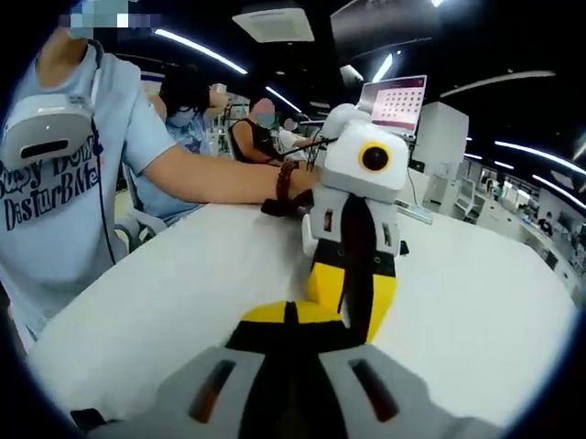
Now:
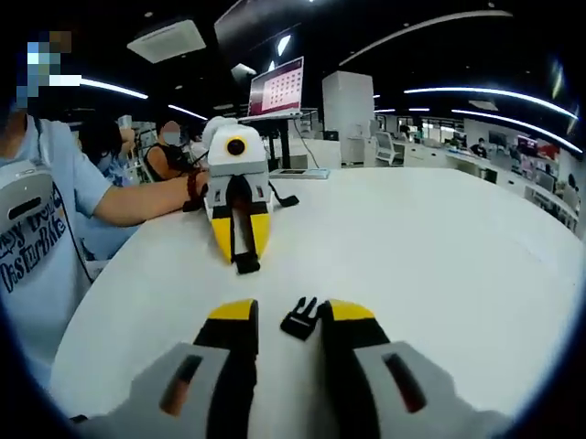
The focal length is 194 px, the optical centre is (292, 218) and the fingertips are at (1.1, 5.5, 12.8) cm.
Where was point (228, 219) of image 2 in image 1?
[342, 270]
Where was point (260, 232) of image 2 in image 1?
[379, 307]
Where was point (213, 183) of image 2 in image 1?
[323, 196]
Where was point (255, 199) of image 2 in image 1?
[379, 247]
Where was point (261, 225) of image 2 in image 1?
[384, 295]
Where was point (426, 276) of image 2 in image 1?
out of view
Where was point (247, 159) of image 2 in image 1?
[381, 180]
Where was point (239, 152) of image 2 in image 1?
[376, 167]
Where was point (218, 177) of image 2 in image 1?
[331, 190]
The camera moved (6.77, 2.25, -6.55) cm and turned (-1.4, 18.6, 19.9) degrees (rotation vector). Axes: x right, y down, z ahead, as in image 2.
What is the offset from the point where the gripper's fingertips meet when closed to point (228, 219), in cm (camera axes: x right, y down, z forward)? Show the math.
In image 1: (342, 270)
Lens distortion: small
Without the rotation = (342, 270) rotated by (1.4, -18.6, -19.9) degrees = (292, 254)
Disparity in x = 292 - 228 = 64 px
Pixels from centre = 292 - 292 = 0 px
Depth = (focal length · move right - pixels from centre · move ahead) / disparity = (194 · 6.77 - 0 · (-6.55)) / 64 = (1313.38 - 0) / 64 = 1313.38 / 64 = 20.5 cm
Right of the camera ≈ -7.0 cm
Down from the camera ≈ 0.0 cm
Offset = (right, down, depth) - fingertips = (-7.0, 0.0, 20.5) - (1.1, 5.5, 12.8) = (-8.1, -5.5, 7.7) cm
Would closing now pinch that exact spot? no
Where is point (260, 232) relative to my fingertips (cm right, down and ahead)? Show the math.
In image 1: (379, 307)
Lens distortion: too large to triangulate
Depth by eye ≈ 19.7 cm
Right of the camera = (x - centre x) · depth / focal length = (260 - 292) · 19.7 / 194 = -3.2 cm
Down from the camera = (y - centre y) · depth / focal length = (232 - 218) · 19.7 / 194 = 1.4 cm
Offset = (right, down, depth) - fingertips = (-3.2, 1.4, 19.7) - (1.1, 5.5, 12.8) = (-4.3, -4.1, 6.9) cm
Would closing now pinch that exact spot? no
